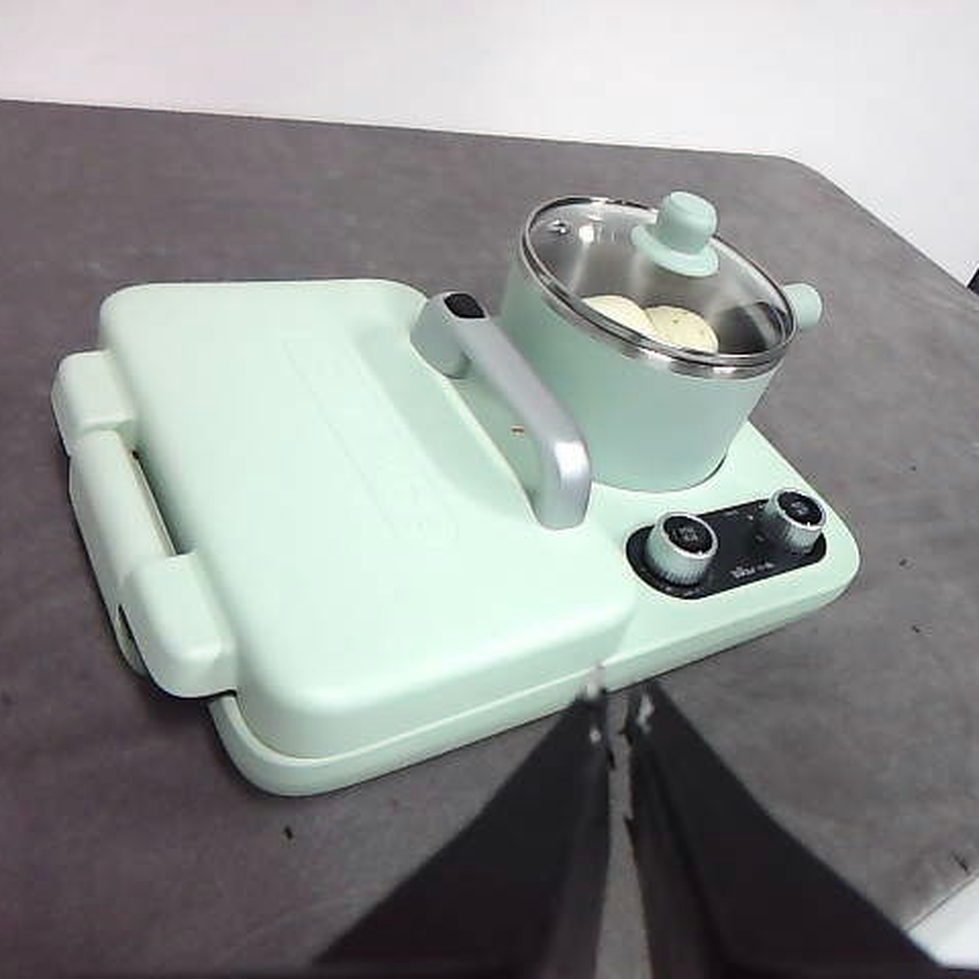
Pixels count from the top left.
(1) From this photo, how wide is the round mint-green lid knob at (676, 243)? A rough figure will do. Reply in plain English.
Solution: 0.04 metres
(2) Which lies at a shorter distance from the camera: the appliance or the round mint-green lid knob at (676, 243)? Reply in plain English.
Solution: The appliance sits closer.
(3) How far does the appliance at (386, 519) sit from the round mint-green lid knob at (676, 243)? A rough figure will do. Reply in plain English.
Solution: Somewhere around 0.21 metres.
